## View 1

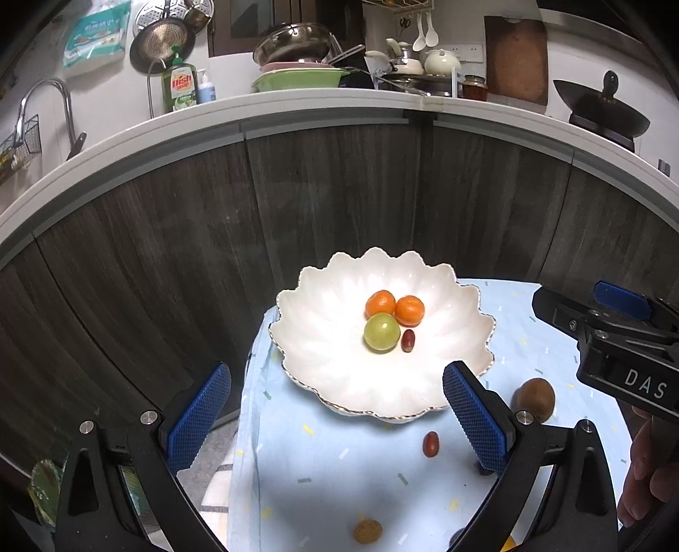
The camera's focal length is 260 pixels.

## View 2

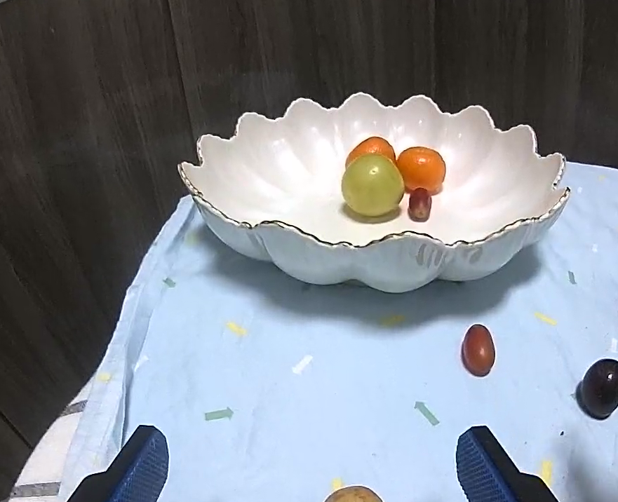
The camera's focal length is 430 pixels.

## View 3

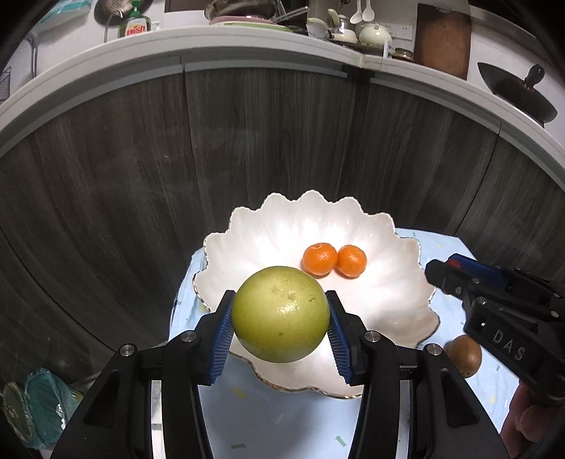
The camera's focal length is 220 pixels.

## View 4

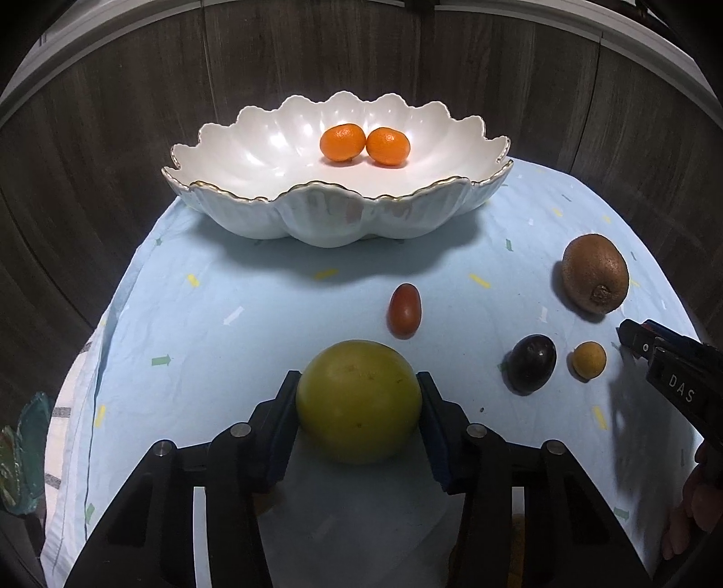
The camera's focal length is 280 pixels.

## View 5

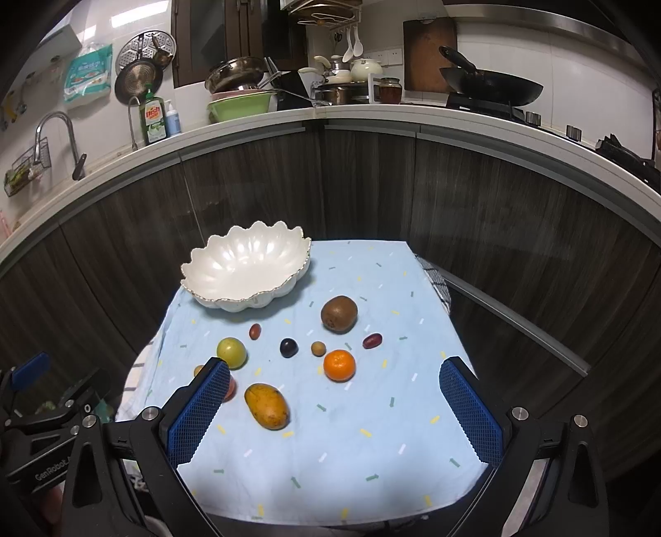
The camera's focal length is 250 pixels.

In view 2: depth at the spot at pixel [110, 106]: 428 mm.
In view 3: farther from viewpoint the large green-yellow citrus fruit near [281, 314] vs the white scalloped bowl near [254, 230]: The white scalloped bowl.
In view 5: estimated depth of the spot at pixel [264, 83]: 757 mm.
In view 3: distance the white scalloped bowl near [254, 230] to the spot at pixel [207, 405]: 229 mm.
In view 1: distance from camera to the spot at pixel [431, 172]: 587 mm.
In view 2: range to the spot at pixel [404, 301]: 261 mm.
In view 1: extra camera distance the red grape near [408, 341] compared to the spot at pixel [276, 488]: 127 mm.
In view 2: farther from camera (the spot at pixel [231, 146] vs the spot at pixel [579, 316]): The spot at pixel [231, 146].
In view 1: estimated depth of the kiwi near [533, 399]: 220 mm.
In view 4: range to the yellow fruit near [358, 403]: 81 mm.
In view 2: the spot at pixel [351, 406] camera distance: 199 mm.
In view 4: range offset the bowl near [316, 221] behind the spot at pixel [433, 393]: 28 mm.
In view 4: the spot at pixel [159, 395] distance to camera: 114 mm.
